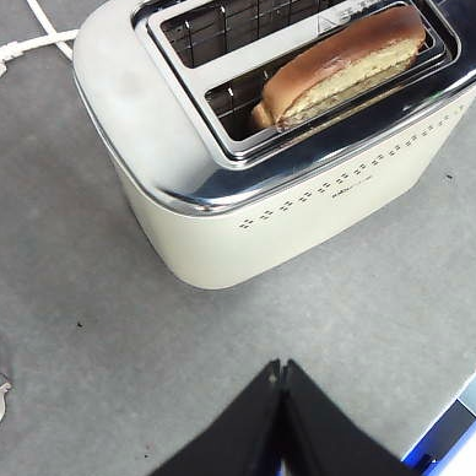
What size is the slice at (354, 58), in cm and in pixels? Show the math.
True span ≈ 10.7 cm
Edge pixels: (252, 112), (422, 24)
Span in the image = √((422 − 252)² + (112 − 24)²) = 191 px
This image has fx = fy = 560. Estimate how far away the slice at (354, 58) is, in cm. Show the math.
Depth = focal length × true span ÷ span in the image = 560 × 10.7 ÷ 191 = 31.4 cm
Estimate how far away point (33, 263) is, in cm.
46.3
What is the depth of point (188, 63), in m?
0.36
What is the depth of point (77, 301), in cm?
45.6
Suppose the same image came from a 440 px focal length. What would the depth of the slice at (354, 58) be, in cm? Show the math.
Depth = focal length × true span ÷ span in the image = 440 × 10.7 ÷ 191 = 24.6 cm
